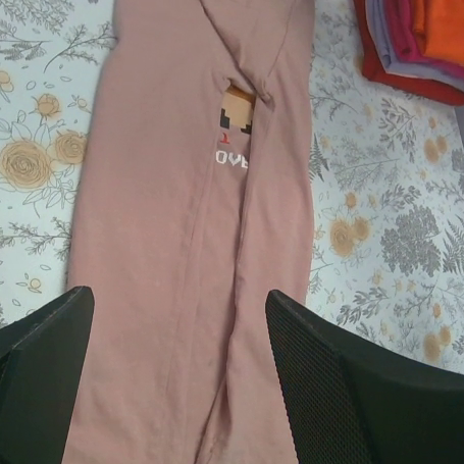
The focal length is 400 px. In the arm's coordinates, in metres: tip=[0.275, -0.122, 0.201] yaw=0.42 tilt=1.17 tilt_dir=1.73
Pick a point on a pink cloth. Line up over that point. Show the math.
Pink cloth: pixel (186, 232)
Where the gripper would land: (52, 316)
Error right in the image ≈ 0.115 m
Error up in the image ≈ 0.081 m
Image right, in the arm's axes = (cos(yaw), sin(yaw)) = (cos(0.42), sin(0.42)) = (0.913, 0.408)
Image up, in the arm's axes = (-sin(yaw), cos(yaw)) = (-0.408, 0.913)
Move = error right × image right + error up × image up = 0.115 × (0.913, 0.408) + 0.081 × (-0.408, 0.913) = (0.072, 0.121) m
Target = tip + move = (0.275, -0.122) + (0.072, 0.121) = (0.347, -0.001) m
Distance to move = √(0.072² + 0.121²) = 0.141 m
Already lined up (within 0.02 m)? 0.141 ≥ 0.02, so no
